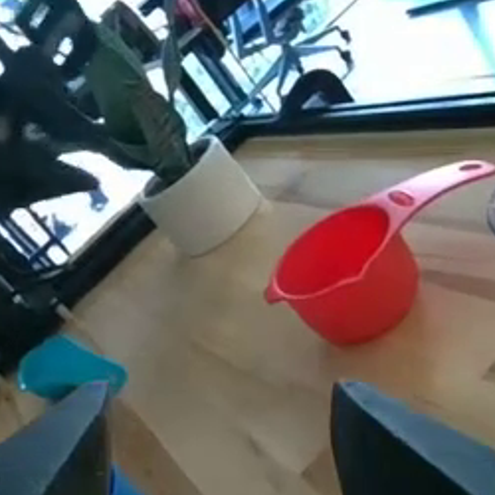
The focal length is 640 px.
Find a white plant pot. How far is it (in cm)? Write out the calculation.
Pixel: (198, 208)
Endpoints: (162, 230), (242, 170)
Apparent size = √((242 − 162)² + (230 − 170)²) = 100 px
Actual size ≈ 9.6 cm
Distance from the camera = focal length × actual size / apparent size = 640 × 9.6 / 100 = 61.4 cm
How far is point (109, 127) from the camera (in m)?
0.57
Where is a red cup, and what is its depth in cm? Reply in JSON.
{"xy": [325, 264], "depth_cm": 39.8}
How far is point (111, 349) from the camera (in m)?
0.60
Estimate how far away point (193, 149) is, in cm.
63.2
